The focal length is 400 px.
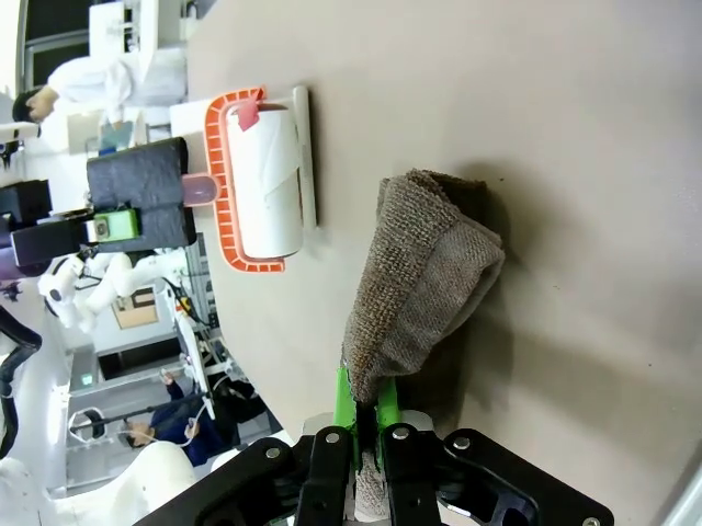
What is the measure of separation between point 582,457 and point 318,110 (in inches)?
10.30

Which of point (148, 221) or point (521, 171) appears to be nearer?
point (521, 171)

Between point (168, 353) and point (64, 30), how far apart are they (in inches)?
196.60

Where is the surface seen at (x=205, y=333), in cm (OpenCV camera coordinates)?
(-80.0, 34.5, 209.8)

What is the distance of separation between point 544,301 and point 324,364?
0.24m

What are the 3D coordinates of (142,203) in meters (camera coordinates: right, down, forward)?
(-0.162, -0.053, 0.280)

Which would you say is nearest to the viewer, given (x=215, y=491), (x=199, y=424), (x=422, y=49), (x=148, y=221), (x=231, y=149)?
(x=215, y=491)

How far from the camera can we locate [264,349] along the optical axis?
1.681 feet

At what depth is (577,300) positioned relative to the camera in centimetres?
13.4

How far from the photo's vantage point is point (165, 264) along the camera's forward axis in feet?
6.21

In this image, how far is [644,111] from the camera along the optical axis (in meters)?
0.10

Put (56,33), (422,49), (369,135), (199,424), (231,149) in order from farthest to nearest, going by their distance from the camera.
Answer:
(56,33) > (199,424) > (231,149) > (369,135) > (422,49)

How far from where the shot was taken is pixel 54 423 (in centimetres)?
329.9

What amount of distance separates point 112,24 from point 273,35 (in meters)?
4.63

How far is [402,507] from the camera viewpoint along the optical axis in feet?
0.24

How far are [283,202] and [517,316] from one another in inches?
6.90

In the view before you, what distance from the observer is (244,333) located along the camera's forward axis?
0.60 metres

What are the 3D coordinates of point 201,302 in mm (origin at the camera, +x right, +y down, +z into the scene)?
(-769, 164, 1962)

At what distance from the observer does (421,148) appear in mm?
189

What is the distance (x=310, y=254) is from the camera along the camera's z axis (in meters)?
0.33

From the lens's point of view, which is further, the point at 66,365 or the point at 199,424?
the point at 66,365

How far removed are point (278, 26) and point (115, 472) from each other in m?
4.37

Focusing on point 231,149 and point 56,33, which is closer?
point 231,149
